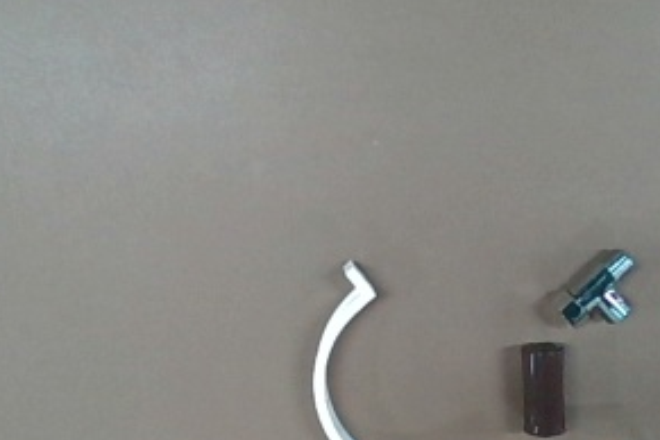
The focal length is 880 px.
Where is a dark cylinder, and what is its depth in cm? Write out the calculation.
Position in the image: (543, 359)
Edge pixels: (542, 343), (545, 436)
Size in pixels = √((545 - 542)² + (436 - 343)²) = 93 px
Actual size ≈ 6.5 cm
Distance = focal length × actual size / size in pixels = 880 × 6.5 / 93 = 61.5 cm
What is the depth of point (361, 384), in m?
0.633
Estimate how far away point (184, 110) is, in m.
0.598
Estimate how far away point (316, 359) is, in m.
0.630
